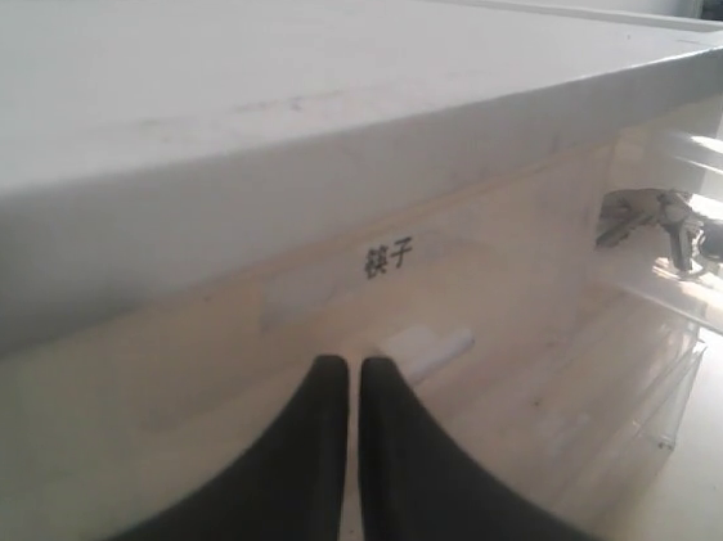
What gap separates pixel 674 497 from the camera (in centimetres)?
34.3

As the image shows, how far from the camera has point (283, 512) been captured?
0.213 ft

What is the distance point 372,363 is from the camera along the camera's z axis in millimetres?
111

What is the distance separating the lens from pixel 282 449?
3.19 inches

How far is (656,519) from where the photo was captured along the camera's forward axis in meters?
0.330

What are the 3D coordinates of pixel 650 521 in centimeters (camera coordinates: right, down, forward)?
(14.7, 12.8, 32.9)

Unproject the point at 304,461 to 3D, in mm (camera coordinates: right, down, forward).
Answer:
(-7, 23, 77)

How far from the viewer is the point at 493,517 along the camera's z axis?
62 millimetres

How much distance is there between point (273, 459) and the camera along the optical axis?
0.078m

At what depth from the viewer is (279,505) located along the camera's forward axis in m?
0.066

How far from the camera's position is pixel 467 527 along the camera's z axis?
6.0 centimetres

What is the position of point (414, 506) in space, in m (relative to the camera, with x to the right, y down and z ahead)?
(0.005, 0.024, 0.065)
